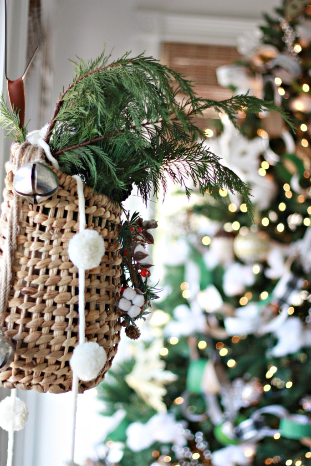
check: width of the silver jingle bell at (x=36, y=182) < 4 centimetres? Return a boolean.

False

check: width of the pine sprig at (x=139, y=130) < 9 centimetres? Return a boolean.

False

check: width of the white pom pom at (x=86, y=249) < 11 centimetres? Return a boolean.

True

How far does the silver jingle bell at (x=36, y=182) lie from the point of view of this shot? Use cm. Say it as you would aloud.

Eighty centimetres.

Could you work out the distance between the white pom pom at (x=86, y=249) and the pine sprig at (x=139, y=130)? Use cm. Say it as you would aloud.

Nineteen centimetres.

